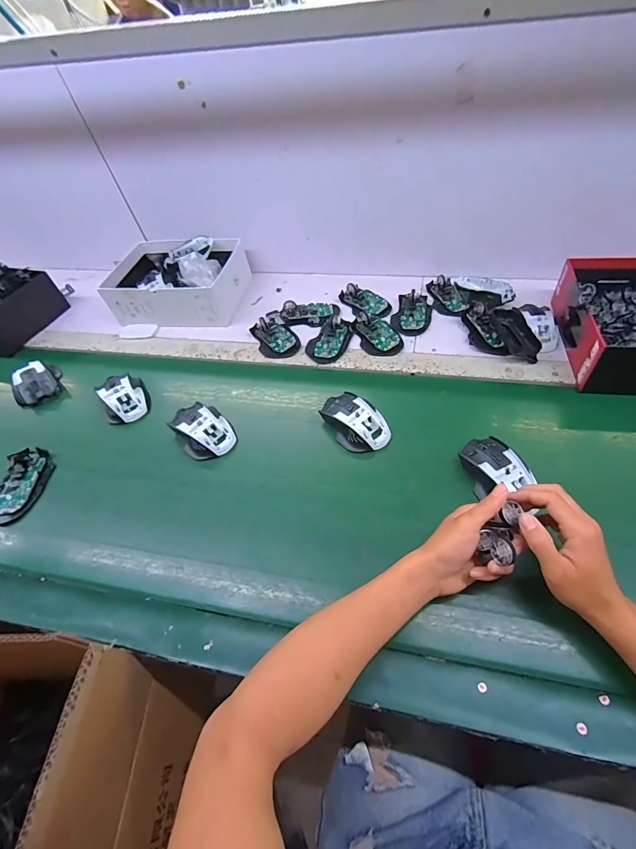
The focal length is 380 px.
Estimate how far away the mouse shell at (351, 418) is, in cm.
55.6
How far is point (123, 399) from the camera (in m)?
0.612
